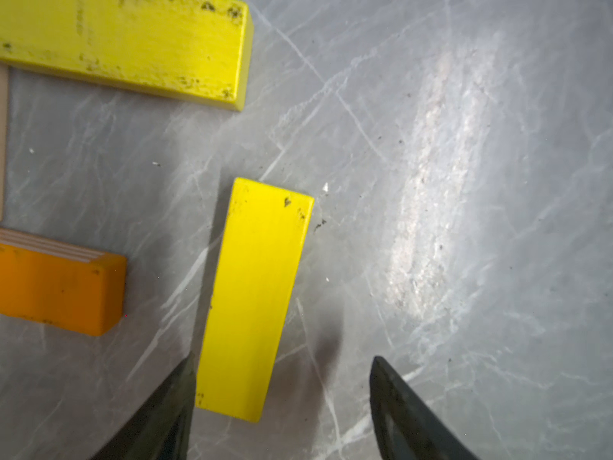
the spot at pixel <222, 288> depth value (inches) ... 3.7
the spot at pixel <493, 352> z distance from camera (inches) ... 4.7
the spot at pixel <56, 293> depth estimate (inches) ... 3.6
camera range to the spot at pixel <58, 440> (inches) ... 4.7
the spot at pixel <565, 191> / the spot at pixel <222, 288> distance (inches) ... 5.4
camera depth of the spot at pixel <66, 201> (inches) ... 3.9
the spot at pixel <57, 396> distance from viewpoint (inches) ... 4.6
